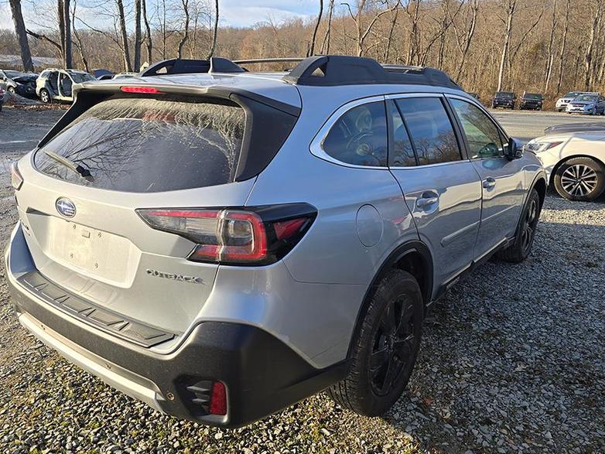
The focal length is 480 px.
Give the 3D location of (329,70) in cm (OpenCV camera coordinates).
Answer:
(15, -83, 254)

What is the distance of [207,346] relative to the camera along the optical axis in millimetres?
1763

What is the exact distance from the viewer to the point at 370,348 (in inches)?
90.8

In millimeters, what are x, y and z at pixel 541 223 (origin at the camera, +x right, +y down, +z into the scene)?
(3228, -42, 6434)

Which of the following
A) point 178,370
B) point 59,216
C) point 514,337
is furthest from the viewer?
point 514,337

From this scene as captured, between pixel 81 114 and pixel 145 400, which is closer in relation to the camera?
pixel 145 400

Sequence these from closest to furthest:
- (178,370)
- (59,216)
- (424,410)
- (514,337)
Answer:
(178,370), (59,216), (424,410), (514,337)

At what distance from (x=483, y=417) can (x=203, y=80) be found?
7.60ft

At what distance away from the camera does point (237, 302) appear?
1762 mm

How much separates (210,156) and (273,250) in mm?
489

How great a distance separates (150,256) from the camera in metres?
1.88

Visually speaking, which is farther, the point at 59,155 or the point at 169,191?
the point at 59,155

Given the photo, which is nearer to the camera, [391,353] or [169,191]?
[169,191]

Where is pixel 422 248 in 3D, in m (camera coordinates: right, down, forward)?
(0.68, 0.12, 2.69)

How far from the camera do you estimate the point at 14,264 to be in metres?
2.52

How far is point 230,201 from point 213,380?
0.67 meters

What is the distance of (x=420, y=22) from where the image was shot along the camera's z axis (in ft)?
181

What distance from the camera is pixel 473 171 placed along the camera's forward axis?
134 inches

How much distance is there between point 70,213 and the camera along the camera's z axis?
213 cm

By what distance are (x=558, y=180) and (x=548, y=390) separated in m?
6.02

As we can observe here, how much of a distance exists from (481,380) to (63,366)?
255cm

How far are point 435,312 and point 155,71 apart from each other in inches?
106

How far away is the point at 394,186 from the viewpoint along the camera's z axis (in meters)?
2.46
